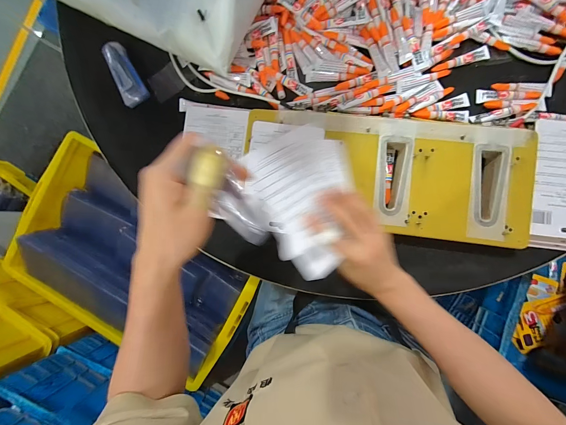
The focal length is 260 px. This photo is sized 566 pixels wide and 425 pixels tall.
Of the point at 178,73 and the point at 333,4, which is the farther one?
the point at 178,73

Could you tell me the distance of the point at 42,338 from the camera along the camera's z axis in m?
0.541

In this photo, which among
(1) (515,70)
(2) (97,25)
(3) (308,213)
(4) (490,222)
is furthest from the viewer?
(2) (97,25)

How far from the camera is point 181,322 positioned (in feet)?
0.923

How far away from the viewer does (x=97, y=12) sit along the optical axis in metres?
0.418

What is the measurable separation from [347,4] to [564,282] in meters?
0.834

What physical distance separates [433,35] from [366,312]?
47.5cm

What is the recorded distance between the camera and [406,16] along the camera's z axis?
1.349ft

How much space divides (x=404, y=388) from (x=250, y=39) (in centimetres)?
51.0

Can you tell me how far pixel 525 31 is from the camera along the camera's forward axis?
400 mm

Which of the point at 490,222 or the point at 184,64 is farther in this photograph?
the point at 184,64

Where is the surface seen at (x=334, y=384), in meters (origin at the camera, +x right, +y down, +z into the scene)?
(0.043, 0.146, 0.222)

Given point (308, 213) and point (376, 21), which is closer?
point (308, 213)

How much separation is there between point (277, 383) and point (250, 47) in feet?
1.564

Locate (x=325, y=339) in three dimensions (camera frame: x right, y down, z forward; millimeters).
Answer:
(49, 148, 303)

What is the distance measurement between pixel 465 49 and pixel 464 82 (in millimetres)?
57

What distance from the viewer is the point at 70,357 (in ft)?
1.763

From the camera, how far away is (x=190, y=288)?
623 mm

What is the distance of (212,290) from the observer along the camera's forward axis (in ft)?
2.107

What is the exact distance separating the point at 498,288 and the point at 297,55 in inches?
28.15

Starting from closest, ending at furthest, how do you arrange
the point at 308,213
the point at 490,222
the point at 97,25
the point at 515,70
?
the point at 308,213
the point at 490,222
the point at 515,70
the point at 97,25

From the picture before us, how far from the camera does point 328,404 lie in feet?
0.662

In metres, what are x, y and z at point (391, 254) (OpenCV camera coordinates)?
(0.141, 0.055, 0.342)
